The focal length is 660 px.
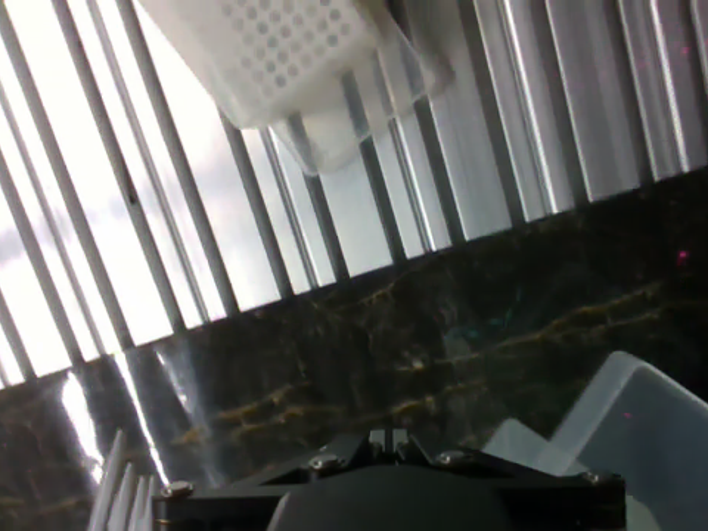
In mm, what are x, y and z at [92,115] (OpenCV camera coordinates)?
(-164, -94, 433)

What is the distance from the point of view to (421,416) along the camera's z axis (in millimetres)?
446

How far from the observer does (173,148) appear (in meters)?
0.430

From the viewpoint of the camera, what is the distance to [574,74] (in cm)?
37.9

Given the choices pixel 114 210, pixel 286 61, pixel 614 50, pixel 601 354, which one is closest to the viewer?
pixel 286 61

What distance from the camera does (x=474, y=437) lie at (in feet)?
1.455

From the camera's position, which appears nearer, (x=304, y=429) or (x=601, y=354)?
(x=601, y=354)

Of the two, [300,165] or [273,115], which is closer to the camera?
[273,115]

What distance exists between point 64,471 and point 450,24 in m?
0.407

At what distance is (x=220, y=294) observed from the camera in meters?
0.448

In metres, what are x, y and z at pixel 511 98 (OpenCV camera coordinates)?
(0.093, -0.099, 0.388)

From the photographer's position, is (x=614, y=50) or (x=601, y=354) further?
(x=601, y=354)

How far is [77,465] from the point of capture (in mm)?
496

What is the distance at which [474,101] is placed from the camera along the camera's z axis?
39.2 cm

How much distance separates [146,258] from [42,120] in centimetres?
10.8

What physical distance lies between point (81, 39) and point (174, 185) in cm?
10.3

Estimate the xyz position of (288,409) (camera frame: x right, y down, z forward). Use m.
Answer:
(-0.044, 0.098, 0.460)

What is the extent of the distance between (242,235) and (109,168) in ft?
0.309

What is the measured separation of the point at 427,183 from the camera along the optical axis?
1.339ft

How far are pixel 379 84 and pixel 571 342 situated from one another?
0.658 feet

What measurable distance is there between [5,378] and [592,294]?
15.95 inches

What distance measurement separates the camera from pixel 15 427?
19.57 inches

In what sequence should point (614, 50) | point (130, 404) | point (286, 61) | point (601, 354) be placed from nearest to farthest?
point (286, 61) → point (614, 50) → point (601, 354) → point (130, 404)
